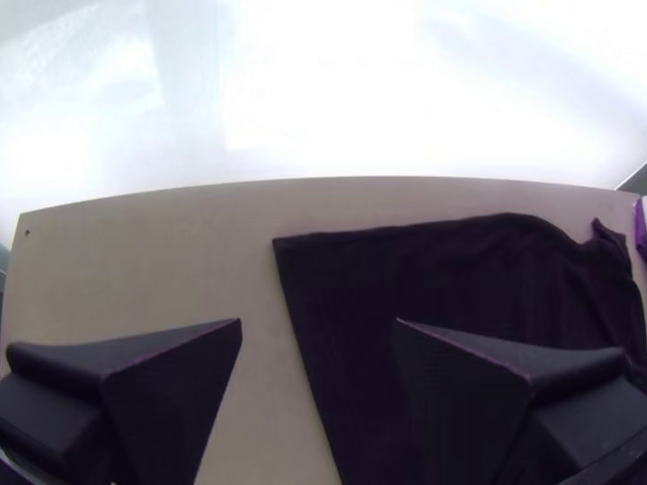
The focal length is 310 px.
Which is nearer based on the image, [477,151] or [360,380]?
[360,380]

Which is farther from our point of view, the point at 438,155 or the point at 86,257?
the point at 438,155

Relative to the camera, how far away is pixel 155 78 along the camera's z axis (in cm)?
28.7

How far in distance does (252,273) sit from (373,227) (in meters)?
0.113

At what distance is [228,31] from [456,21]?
0.268m

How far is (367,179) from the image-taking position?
0.299 meters

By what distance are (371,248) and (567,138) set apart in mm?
558

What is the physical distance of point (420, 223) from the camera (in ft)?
0.943

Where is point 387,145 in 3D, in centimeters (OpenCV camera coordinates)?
(9.9, -14.9, 45.4)

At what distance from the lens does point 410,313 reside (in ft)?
0.806

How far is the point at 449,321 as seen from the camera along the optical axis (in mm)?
248

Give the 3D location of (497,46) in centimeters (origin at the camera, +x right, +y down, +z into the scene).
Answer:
(23.9, -26.9, 31.1)

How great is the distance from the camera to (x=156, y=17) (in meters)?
0.220

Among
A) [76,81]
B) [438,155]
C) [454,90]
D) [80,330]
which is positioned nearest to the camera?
[80,330]

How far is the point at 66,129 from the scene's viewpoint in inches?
11.58

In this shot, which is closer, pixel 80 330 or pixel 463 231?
pixel 80 330

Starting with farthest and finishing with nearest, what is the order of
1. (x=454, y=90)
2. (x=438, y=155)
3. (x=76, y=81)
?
(x=438, y=155)
(x=454, y=90)
(x=76, y=81)

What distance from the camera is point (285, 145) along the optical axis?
1.396ft

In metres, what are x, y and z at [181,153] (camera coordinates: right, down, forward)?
(-0.200, -0.128, 0.396)

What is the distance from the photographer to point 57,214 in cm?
22.7

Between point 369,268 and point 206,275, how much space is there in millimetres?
133

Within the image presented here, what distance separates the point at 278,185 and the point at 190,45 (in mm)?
193

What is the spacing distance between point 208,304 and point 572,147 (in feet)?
2.311
